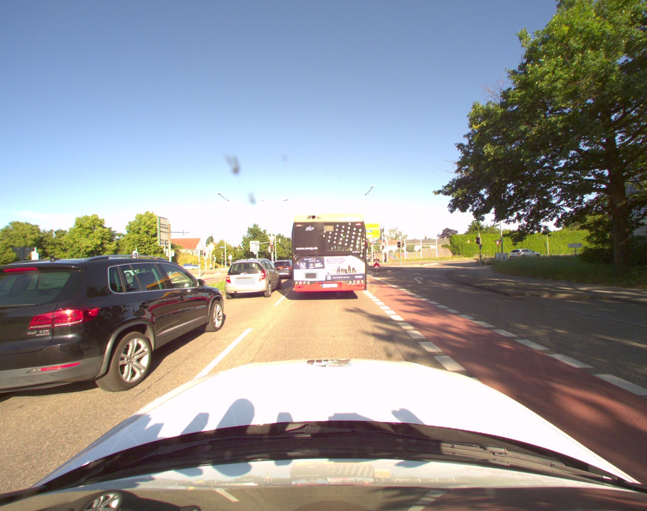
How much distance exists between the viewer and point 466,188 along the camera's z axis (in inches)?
496

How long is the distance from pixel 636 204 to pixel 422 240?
166 feet

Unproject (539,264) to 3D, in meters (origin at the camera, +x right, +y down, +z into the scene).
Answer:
(14.04, 0.56, 17.42)

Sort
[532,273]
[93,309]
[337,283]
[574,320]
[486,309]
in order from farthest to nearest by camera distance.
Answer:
[532,273] > [337,283] > [486,309] > [574,320] > [93,309]

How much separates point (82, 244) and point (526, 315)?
69720 mm

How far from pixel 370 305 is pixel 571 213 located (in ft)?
49.7

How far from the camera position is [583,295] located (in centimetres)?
873

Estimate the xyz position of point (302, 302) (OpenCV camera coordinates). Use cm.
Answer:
(-70, 158, 922)

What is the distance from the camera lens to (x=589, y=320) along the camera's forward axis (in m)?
6.21

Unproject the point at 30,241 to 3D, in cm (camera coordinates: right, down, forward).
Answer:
(-5819, -272, 5424)

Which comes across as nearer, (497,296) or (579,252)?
(497,296)

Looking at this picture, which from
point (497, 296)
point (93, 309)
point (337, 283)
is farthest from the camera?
point (497, 296)

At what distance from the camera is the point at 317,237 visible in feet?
30.1

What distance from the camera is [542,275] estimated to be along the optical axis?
1371 cm

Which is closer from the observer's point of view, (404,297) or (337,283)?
(337,283)

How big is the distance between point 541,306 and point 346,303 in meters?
5.74

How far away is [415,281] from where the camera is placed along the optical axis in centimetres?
1607

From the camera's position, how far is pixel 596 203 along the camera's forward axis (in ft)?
50.5

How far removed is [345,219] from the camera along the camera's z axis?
9.20m

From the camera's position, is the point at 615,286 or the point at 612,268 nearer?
the point at 615,286

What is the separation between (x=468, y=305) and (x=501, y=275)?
10.1 metres

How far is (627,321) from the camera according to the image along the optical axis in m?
5.95

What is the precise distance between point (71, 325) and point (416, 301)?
854cm
